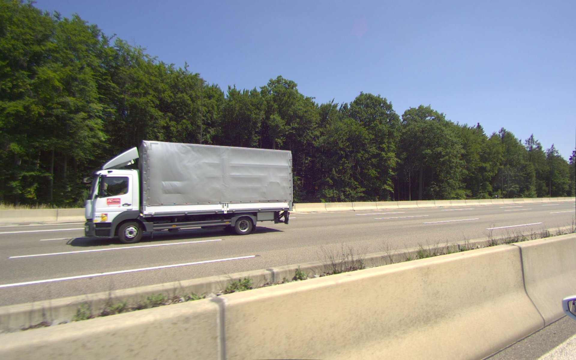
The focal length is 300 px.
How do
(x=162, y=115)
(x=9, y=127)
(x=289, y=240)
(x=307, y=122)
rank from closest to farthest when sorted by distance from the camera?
(x=289, y=240)
(x=9, y=127)
(x=162, y=115)
(x=307, y=122)

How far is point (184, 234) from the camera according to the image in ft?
38.4

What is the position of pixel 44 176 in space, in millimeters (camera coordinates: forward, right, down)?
(42371, -35222, -785)

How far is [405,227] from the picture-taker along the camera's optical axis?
45.3ft

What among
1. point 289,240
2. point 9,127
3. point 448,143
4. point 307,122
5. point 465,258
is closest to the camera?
point 465,258

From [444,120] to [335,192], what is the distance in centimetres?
3318

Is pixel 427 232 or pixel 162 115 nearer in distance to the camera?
pixel 427 232

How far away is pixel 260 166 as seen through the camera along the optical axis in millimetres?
12798

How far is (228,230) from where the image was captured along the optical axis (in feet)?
42.9

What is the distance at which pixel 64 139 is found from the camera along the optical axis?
125 ft

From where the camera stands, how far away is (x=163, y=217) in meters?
10.9

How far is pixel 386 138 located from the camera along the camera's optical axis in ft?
210

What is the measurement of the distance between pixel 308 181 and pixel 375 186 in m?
58.3

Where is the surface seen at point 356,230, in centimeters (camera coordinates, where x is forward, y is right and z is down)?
(1275, 286, 201)

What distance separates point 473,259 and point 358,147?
6167 centimetres

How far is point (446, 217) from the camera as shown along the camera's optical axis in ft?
63.6

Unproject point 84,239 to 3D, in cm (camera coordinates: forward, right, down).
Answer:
(1053, -732, 196)

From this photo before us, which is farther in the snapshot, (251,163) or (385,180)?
(385,180)

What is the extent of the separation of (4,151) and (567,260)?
166 feet

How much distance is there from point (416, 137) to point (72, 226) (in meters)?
69.2

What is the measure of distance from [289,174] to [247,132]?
4574 cm

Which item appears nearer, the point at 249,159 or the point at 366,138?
the point at 249,159

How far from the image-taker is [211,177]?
11.7m
